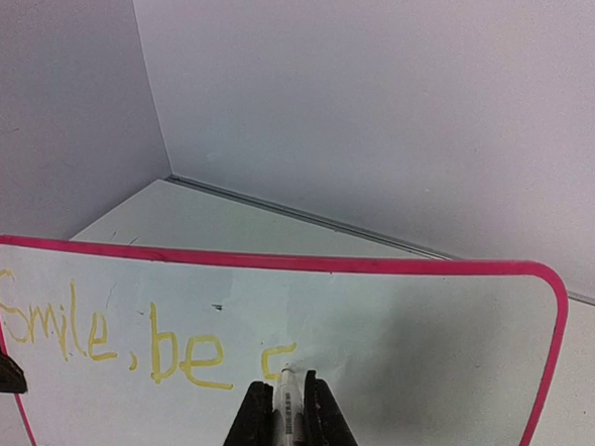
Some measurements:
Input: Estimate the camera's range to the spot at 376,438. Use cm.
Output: About 14.0 cm.
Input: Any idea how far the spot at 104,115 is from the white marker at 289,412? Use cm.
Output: About 76.9 cm.
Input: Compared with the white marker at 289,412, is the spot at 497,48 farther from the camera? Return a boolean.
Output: True
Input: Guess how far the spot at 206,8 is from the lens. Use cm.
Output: About 53.3 cm.
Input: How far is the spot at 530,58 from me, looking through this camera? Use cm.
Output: About 31.9 cm.
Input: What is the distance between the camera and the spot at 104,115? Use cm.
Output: About 65.7 cm.
